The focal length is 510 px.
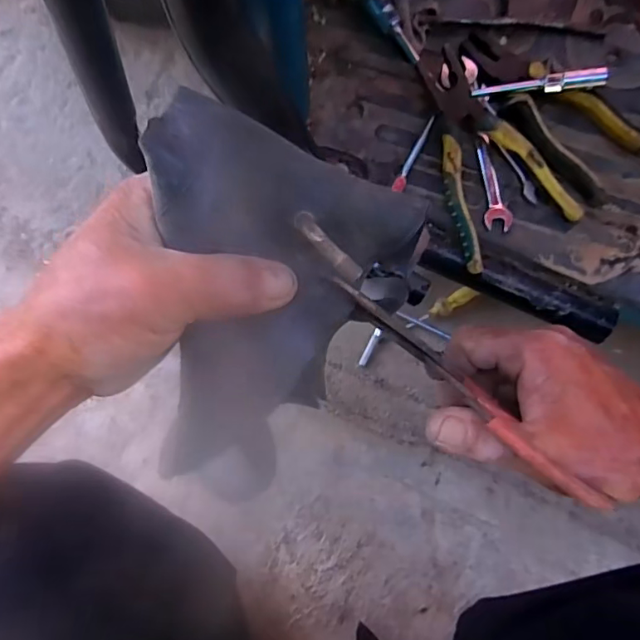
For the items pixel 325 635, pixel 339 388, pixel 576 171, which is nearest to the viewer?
pixel 576 171

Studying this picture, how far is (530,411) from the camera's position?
25.9 cm

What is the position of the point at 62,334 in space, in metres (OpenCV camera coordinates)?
(-0.099, 0.006, 0.196)

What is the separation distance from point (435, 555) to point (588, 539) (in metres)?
0.219

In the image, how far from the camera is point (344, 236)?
0.231 m

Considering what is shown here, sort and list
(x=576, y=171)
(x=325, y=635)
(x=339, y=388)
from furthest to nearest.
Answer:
(x=339, y=388)
(x=325, y=635)
(x=576, y=171)

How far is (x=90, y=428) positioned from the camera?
2.199 ft

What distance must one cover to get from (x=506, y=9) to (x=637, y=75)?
0.453ft

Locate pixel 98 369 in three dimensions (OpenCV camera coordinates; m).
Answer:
(-0.090, 0.020, 0.206)

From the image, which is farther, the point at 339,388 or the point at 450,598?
the point at 339,388

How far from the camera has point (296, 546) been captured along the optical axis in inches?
25.37

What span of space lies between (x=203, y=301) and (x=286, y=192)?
0.057 m

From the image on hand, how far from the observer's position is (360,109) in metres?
0.502

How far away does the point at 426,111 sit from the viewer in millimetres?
499

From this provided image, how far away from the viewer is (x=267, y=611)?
0.613 meters

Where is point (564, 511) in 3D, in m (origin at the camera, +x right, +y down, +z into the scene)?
(0.336, 0.265, 0.704)

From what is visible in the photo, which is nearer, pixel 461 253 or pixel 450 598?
pixel 461 253

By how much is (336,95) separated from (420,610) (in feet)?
1.986

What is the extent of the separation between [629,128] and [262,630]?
2.164 feet

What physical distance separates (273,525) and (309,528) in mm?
46

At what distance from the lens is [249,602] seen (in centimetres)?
61.3

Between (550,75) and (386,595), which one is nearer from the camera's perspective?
(550,75)

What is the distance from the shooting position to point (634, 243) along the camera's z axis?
0.483 metres
